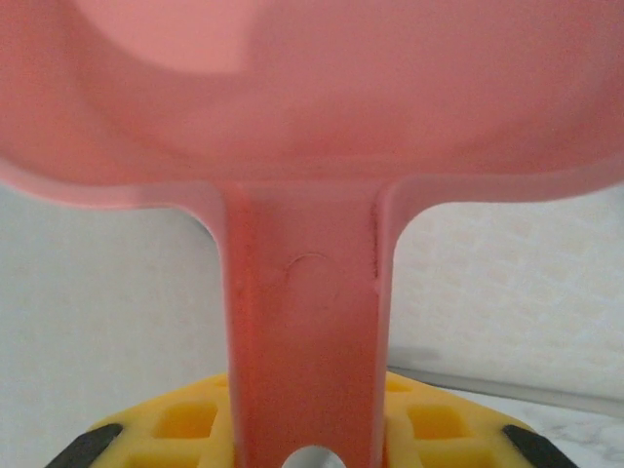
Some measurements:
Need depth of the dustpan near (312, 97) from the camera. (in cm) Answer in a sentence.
Seen from the camera, the dustpan near (312, 97) lies at a depth of 9 cm.
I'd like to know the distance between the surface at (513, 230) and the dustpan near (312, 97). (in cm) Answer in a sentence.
In the real scene, the surface at (513, 230) and the dustpan near (312, 97) are separated by 35 cm, point to point.
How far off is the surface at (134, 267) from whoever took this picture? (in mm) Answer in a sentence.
Along the camera's viewing axis, the surface at (134, 267) is 698 mm out.
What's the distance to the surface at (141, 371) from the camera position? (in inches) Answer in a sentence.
The distance from the camera to the surface at (141, 371) is 27 in.
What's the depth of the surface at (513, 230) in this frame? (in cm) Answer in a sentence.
Seen from the camera, the surface at (513, 230) lies at a depth of 38 cm.
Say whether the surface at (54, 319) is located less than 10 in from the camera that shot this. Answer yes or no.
No.
